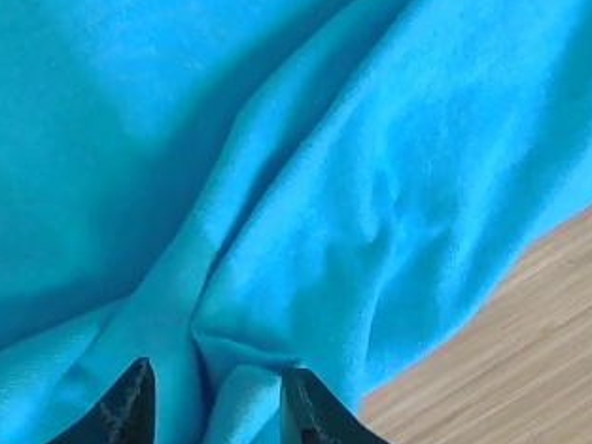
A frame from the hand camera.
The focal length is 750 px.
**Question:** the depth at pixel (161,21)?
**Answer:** 14.5 centimetres.

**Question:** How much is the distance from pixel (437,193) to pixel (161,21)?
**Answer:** 7.8 centimetres.

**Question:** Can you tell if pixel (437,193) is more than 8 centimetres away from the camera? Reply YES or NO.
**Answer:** YES.

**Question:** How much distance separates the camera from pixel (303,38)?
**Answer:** 15.9 centimetres.

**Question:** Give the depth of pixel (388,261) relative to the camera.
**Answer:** 18.3 centimetres.

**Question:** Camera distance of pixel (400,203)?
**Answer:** 18.3 centimetres.

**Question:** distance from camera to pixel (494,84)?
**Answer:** 17.5 centimetres.

